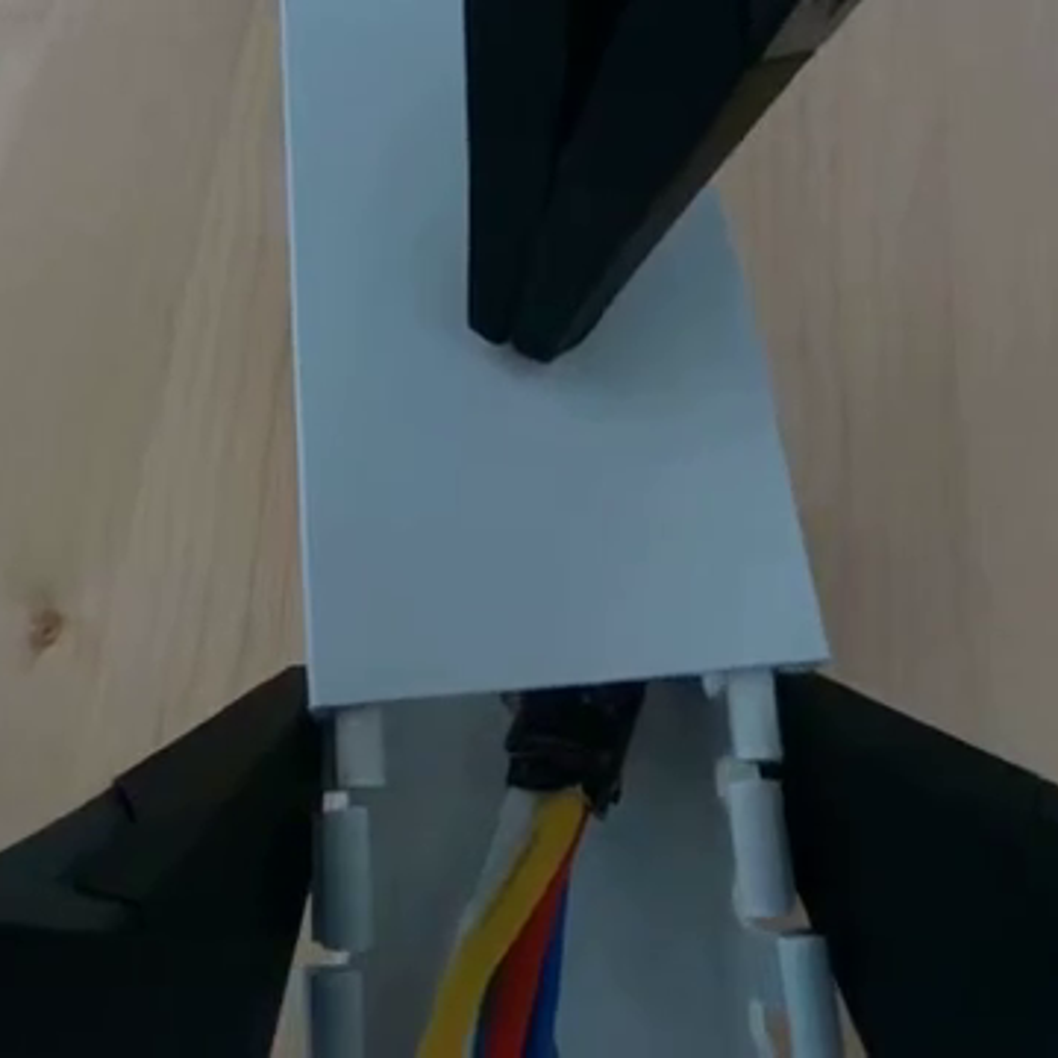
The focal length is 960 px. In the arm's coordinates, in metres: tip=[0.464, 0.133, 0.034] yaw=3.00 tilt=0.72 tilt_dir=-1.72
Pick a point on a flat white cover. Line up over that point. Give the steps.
Flat white cover: at (536, 474)
Going straight down, the gripper lands at: (557, 703)
Gap right in the image ≈ -0.004 m
Gap up in the image ≈ 0.018 m
Image right, in the arm's axes = (cos(yaw), sin(yaw)) = (cos(3.00), sin(3.00)) = (-0.990, 0.141)
Image up, in the arm's axes = (-sin(yaw), cos(yaw)) = (-0.141, -0.990)
Move = gap right × image right + gap up × image up = -0.004 × (-0.990, 0.141) + 0.018 × (-0.141, -0.990) = (0.001, -0.018) m
Goal = tip + move = (0.464, 0.133) + (0.001, -0.018) = (0.465, 0.115) m
Distance to move = √(0.001² + (-0.018)²) = 0.018 m
Lined up to begin with (within 0.02 m)? 0.018 < 0.02, so yes
